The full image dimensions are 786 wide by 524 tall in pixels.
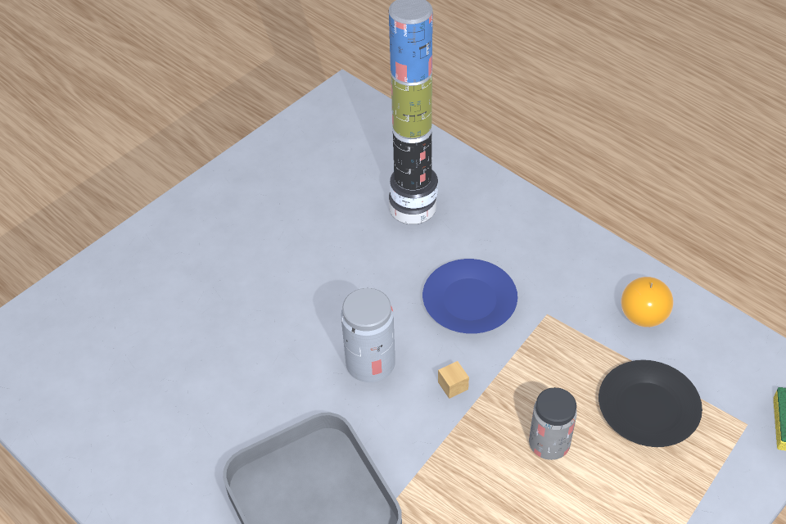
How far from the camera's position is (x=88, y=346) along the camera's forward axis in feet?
5.674

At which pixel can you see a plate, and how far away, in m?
[650, 403], 1.631 m

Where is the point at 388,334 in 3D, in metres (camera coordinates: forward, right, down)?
(1.593, -0.007, 0.110)

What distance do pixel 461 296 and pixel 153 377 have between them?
52.1 cm

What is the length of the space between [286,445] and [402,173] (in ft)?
1.681

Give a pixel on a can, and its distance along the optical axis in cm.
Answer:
(412,107), 169.2 cm

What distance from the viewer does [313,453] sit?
1589 millimetres

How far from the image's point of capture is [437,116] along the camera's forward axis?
9.929ft

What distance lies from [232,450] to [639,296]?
682 millimetres

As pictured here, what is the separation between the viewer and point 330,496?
154.3 centimetres

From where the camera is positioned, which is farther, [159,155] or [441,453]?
[159,155]

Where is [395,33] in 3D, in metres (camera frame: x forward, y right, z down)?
(1.586, 0.003, -0.344)

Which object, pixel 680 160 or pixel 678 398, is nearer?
pixel 678 398

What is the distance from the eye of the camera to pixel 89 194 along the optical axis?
2.860 metres

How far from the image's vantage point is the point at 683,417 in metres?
1.608

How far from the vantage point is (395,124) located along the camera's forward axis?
5.712 feet

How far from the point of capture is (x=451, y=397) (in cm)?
165.0

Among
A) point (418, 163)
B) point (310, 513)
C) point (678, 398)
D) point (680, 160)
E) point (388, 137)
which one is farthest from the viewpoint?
point (680, 160)

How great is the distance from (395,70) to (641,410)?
0.650 m
